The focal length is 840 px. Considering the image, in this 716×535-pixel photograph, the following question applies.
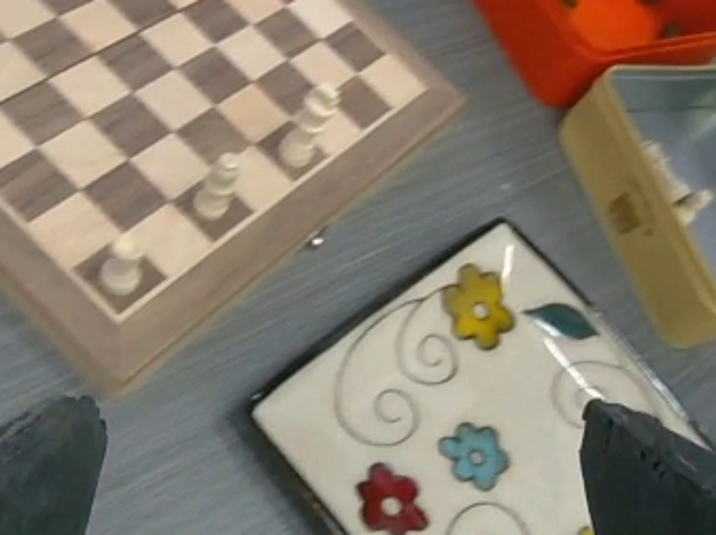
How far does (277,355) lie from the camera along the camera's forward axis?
1.375 feet

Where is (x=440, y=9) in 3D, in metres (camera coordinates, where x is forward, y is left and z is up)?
(0.601, -0.059, 0.182)

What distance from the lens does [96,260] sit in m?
0.381

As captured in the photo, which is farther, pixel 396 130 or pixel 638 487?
pixel 396 130

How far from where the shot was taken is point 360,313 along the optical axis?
0.448 metres

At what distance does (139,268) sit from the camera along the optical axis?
38.6cm

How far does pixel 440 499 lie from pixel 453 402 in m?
0.054

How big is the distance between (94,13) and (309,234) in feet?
0.542

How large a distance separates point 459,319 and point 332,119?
133 millimetres

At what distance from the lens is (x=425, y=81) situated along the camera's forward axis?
52.1cm

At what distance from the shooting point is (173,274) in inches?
15.46

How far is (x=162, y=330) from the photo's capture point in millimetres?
377

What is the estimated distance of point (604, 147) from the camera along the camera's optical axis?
1.785 feet

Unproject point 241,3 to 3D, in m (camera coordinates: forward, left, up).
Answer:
(0.493, 0.068, 0.153)

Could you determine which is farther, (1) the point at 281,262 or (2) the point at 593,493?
(1) the point at 281,262

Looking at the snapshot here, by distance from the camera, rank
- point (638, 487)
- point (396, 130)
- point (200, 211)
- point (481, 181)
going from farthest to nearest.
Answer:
1. point (481, 181)
2. point (396, 130)
3. point (200, 211)
4. point (638, 487)

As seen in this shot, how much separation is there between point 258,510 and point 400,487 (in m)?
0.069

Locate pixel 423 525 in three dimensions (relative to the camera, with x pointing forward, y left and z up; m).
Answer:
(0.390, -0.031, -0.123)

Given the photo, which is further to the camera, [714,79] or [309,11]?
[714,79]

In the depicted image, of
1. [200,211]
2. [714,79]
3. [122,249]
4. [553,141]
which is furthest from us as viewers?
[714,79]

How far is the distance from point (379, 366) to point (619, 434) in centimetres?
29.5

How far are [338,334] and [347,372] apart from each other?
2.0cm

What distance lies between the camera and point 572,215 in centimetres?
54.9
